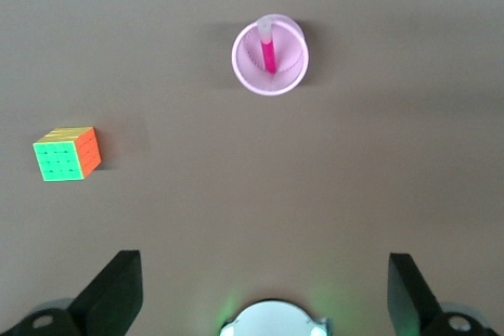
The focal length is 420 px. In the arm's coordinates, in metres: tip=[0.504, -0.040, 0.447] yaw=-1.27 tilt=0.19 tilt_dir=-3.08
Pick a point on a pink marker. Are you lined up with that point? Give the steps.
Pink marker: pixel (265, 23)
Spot straight below the gripper: (298, 79)
Error right in the picture ≈ -0.033 m
Error up in the picture ≈ 0.083 m
Picture right, in the arm's axes = (cos(yaw), sin(yaw)) = (cos(-1.27), sin(-1.27)) = (0.296, -0.955)
Picture up, in the arm's axes = (-sin(yaw), cos(yaw)) = (0.955, 0.296)
Move = error right · picture right + error up · picture up = -0.033 · (0.296, -0.955) + 0.083 · (0.955, 0.296) = (0.069, 0.056) m
New position = tip + move = (0.504, -0.040) + (0.069, 0.056) = (0.573, 0.016) m
Length of the move = √(0.069² + 0.056²) = 0.089 m
Lined up (within 0.02 m)? 0.089 ≥ 0.02, so no
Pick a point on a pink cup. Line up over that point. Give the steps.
Pink cup: pixel (286, 42)
Spot straight below the gripper: (298, 79)
Error right in the picture ≈ -0.014 m
Error up in the picture ≈ 0.053 m
Picture right, in the arm's axes = (cos(yaw), sin(yaw)) = (cos(-1.27), sin(-1.27)) = (0.296, -0.955)
Picture up, in the arm's axes = (-sin(yaw), cos(yaw)) = (0.955, 0.296)
Move = error right · picture right + error up · picture up = -0.014 · (0.296, -0.955) + 0.053 · (0.955, 0.296) = (0.046, 0.029) m
New position = tip + move = (0.504, -0.040) + (0.046, 0.029) = (0.550, -0.011) m
Length of the move = √(0.046² + 0.029²) = 0.054 m
Lined up before the move (within 0.02 m)? 0.054 ≥ 0.02, so no
